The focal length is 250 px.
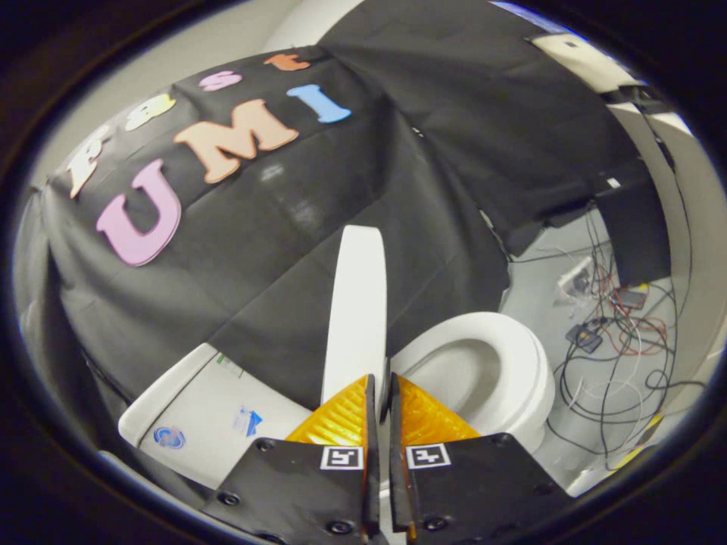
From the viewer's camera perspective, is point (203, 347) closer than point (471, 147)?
Yes

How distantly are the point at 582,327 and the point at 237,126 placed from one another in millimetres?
1262

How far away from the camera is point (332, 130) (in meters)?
0.755

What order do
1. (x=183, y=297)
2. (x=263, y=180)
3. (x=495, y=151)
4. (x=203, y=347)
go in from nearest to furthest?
(x=203, y=347), (x=183, y=297), (x=263, y=180), (x=495, y=151)

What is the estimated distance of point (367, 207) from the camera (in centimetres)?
80.0

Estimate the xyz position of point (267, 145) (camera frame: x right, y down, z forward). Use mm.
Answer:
(-306, -455, 639)

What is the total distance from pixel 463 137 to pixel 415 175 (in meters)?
0.333

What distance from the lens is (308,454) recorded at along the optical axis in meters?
0.058

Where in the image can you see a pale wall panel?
(694, 227)

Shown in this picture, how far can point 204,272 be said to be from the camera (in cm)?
56.6

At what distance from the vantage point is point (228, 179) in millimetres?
595

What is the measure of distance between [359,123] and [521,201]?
30.84 inches

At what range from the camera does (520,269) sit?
3.264 ft

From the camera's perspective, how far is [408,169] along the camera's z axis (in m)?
0.896

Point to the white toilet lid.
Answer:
[358,302]

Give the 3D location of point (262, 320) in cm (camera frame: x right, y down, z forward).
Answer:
(-27.5, 14.5, 61.9)

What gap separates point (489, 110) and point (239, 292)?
1179mm

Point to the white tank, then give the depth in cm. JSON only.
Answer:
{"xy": [208, 413], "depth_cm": 24.9}

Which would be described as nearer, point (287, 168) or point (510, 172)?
point (287, 168)

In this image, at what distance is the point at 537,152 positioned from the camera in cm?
69.9
